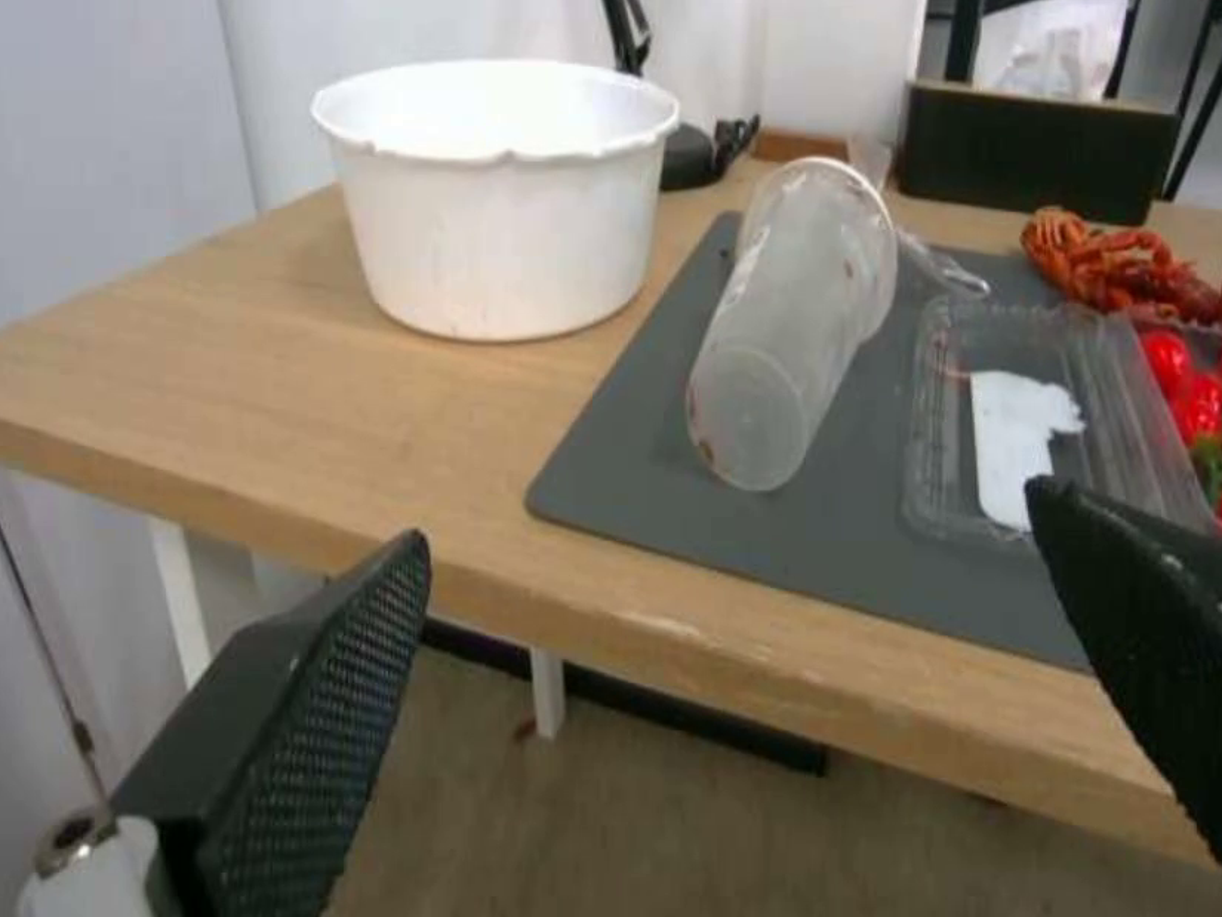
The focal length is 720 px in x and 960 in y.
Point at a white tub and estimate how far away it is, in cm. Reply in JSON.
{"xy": [492, 190], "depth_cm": 37.6}
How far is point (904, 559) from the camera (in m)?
0.296
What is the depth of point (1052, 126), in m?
0.651
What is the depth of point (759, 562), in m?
0.293
